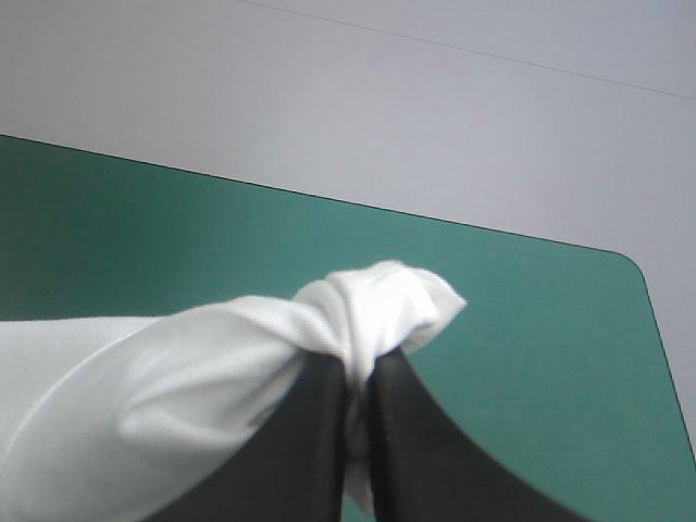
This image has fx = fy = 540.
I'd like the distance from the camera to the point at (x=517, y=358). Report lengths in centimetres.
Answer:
56.6
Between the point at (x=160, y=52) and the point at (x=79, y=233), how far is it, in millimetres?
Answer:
313
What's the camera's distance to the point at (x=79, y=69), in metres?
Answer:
0.690
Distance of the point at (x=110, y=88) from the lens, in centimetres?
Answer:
68.0
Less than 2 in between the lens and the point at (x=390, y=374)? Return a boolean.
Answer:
False
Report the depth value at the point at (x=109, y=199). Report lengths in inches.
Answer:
22.8
